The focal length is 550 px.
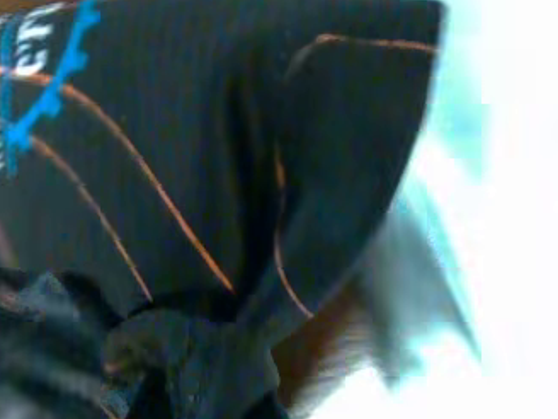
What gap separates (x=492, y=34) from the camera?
0.114 meters

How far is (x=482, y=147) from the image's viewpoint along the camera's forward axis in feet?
0.400

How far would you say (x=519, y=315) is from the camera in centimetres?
13.4

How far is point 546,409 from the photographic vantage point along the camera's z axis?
141 mm

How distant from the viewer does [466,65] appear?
116mm

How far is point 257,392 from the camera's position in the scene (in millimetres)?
79

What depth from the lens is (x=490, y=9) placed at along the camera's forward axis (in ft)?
0.367

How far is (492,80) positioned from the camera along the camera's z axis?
0.116 meters
